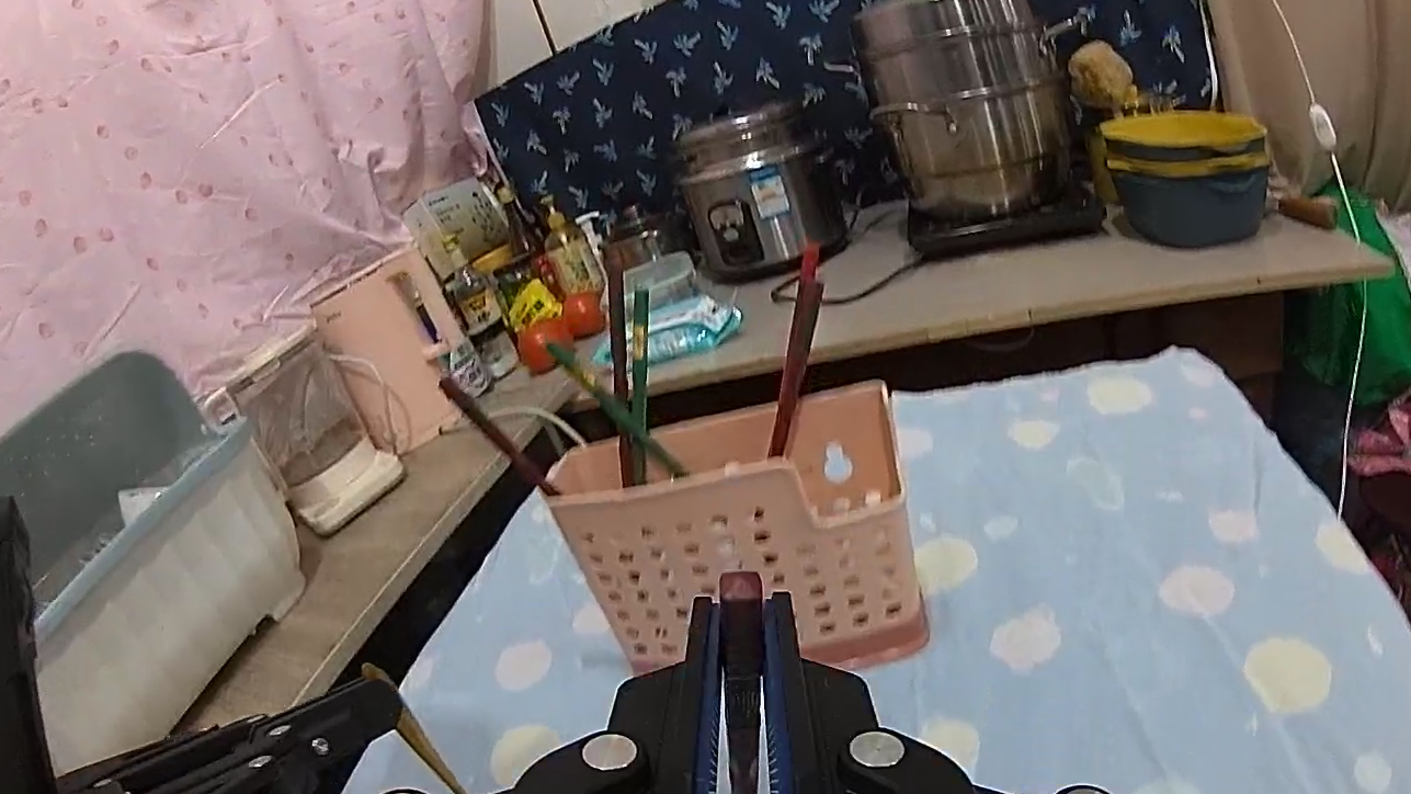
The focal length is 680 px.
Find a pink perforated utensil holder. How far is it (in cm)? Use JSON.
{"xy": [816, 518], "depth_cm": 33.7}
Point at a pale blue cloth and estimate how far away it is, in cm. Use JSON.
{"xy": [1157, 622], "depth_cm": 32.7}
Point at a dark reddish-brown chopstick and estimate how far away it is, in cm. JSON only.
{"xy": [535, 478], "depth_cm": 35.4}
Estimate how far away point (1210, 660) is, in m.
0.289
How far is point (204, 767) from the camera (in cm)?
10.4
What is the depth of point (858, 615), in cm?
37.1
